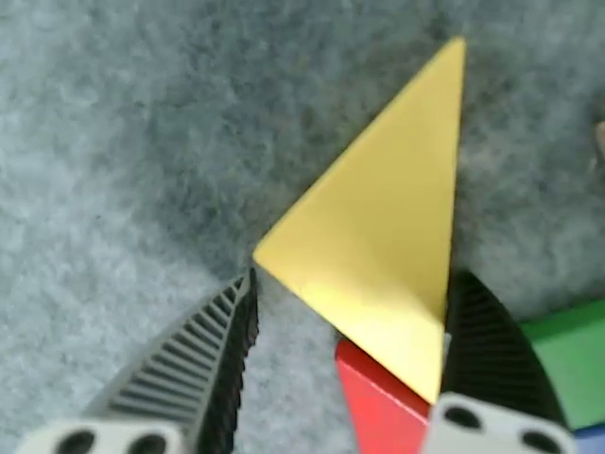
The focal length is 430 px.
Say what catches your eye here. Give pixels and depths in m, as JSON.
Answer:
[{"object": "yellow triangle", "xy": [388, 218], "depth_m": 0.110}]

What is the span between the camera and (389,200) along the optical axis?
0.108 m

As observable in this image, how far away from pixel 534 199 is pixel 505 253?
0.056ft

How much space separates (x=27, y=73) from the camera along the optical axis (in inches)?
4.43

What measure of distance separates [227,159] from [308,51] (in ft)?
0.115

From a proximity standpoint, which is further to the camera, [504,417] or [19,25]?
[19,25]

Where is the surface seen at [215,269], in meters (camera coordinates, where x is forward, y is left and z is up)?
(0.129, 0.026, -0.012)

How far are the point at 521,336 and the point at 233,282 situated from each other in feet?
0.234

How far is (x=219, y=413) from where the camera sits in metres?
0.086

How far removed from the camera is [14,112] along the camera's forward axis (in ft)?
0.383

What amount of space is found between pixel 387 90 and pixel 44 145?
0.310ft

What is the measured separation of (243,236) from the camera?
0.125 meters

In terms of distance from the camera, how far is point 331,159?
0.374 feet

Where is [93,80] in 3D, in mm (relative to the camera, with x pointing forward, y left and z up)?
(112, 54, 39)

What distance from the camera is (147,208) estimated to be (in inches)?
4.87

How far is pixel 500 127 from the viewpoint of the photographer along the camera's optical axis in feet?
0.355

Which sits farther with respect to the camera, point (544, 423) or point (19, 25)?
point (19, 25)
